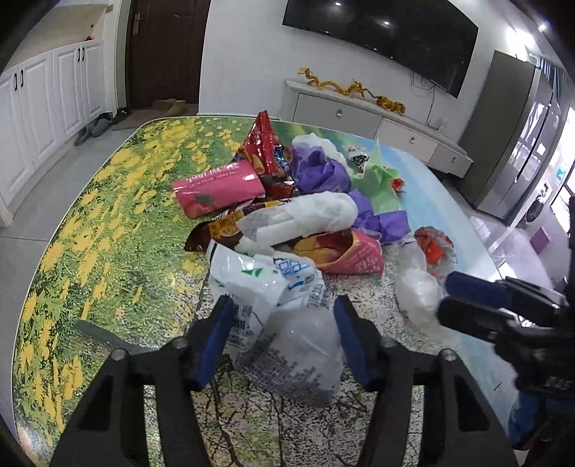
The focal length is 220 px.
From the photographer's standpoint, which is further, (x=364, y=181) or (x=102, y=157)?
(x=102, y=157)

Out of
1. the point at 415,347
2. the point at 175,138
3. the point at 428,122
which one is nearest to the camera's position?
the point at 415,347

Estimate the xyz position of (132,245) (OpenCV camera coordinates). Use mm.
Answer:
(-123, 3, 148)

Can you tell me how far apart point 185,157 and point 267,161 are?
0.403 ft

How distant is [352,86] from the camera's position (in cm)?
118.8

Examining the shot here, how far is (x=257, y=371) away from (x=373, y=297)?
0.343 ft

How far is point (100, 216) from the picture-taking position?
15.9 cm

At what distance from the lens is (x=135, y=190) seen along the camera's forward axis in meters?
0.189

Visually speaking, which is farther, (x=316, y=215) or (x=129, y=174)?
(x=129, y=174)

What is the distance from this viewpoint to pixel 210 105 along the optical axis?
4.352 feet

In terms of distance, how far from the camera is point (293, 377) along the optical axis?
0.305 ft

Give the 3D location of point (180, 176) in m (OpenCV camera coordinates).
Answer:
(-0.112, -0.071, 0.214)

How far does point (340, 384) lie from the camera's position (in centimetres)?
11.2

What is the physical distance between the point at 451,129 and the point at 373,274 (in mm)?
2351

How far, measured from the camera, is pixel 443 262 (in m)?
0.163

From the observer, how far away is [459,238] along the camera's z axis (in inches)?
9.62

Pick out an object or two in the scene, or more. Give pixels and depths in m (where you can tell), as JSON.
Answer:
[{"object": "TV cabinet", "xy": [359, 111], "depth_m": 1.171}, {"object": "dark door", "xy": [165, 50]}, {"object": "clear bag", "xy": [419, 291]}, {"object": "flower-print table", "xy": [108, 230], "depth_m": 0.151}, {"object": "white printed plastic bag", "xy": [284, 323], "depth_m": 0.098}]

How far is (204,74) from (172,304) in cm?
163.7
